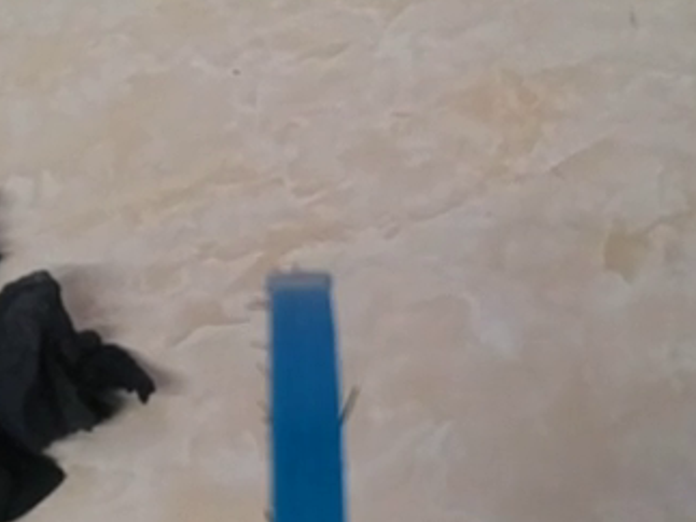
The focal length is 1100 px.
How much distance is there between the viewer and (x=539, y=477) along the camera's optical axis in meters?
0.311

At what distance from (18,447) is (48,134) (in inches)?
5.64

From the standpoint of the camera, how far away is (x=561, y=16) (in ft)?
1.401

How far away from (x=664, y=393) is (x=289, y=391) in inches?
8.77

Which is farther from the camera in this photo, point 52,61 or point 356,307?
point 52,61

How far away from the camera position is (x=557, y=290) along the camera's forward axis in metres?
0.350

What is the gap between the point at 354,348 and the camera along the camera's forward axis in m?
0.344

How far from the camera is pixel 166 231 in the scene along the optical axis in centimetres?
38.1

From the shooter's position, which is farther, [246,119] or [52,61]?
[52,61]

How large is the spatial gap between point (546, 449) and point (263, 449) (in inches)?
3.31

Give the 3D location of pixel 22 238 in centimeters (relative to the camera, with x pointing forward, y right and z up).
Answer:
(38.6, -11.7, 0.9)

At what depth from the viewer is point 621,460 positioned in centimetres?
31.2

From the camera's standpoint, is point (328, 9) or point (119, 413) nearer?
point (119, 413)

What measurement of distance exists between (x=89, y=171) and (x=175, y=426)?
11.7 centimetres

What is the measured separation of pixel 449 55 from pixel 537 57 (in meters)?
0.034

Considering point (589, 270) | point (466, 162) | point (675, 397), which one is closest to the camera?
point (675, 397)

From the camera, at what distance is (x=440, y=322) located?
1.137 feet

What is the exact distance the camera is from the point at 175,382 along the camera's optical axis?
1.123 ft

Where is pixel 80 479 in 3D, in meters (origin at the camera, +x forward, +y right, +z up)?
(0.325, -0.082, -0.066)

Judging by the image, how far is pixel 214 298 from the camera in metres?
0.361

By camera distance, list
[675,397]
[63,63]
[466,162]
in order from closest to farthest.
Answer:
[675,397] < [466,162] < [63,63]

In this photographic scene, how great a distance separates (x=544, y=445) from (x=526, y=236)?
0.078 m

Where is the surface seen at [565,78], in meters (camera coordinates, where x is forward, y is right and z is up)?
(0.406, 0.081, 0.068)
